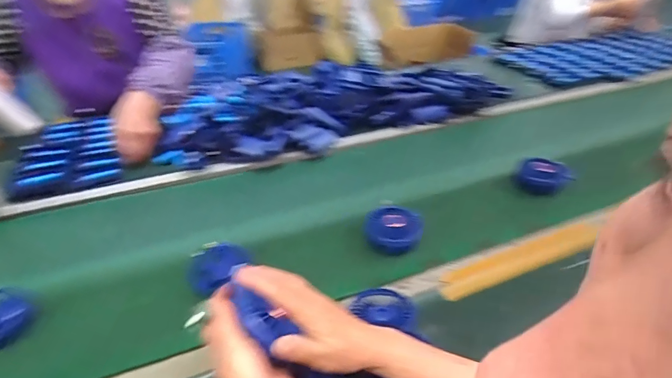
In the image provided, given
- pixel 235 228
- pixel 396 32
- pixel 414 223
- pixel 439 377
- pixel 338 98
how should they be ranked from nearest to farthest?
pixel 439 377 → pixel 414 223 → pixel 235 228 → pixel 338 98 → pixel 396 32

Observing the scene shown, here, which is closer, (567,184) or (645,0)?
(567,184)

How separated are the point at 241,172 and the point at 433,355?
1.868 feet

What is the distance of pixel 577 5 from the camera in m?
1.587

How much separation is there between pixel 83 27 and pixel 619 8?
1778 mm

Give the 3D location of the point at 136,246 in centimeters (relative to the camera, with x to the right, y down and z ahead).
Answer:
(-35.2, 10.2, 69.8)

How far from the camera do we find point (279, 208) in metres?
0.764

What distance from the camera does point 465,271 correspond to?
608 mm

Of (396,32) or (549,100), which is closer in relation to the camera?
(549,100)

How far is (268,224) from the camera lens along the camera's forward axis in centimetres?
74.3

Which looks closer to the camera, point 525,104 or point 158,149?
point 158,149

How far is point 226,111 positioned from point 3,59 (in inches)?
24.70

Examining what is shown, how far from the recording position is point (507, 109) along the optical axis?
1.062 meters

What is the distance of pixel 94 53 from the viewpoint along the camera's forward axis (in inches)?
38.12

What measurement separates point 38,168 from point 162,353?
1.671 feet

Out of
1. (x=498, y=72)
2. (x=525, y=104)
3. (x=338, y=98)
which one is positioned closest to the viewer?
(x=338, y=98)

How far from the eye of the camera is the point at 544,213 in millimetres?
734

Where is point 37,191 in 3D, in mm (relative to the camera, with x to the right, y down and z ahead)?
(-573, 5, 758)

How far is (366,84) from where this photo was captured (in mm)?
1037

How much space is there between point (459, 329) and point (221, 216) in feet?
1.487

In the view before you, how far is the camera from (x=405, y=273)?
639 millimetres

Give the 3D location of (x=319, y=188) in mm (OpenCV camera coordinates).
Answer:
(-33, -1, 801)

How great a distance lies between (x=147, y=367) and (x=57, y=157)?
0.560 metres
